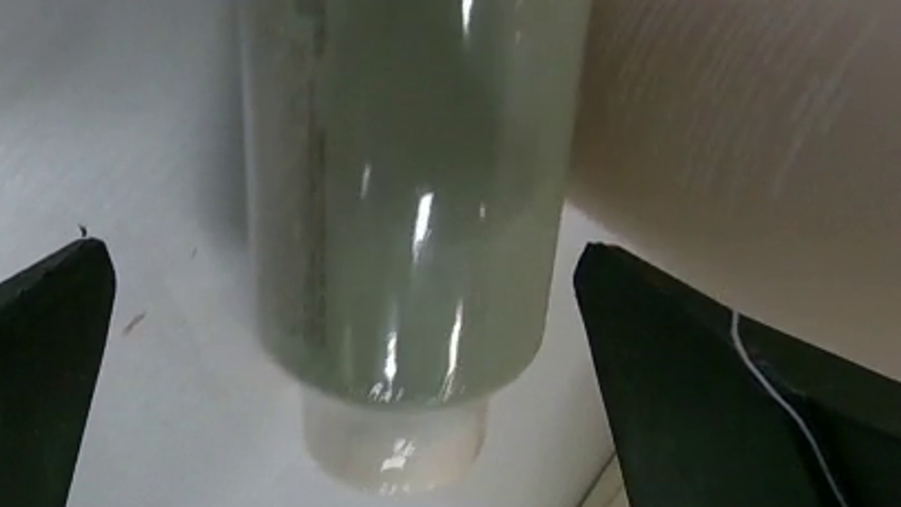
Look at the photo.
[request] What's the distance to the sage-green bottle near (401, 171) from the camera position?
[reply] 15.6 cm
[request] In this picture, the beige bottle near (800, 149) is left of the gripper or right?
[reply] Right
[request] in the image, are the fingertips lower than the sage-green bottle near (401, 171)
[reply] Yes
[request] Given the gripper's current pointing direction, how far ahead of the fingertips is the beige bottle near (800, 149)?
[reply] 1.9 cm
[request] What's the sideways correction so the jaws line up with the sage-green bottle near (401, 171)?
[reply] 0.9 cm to the right
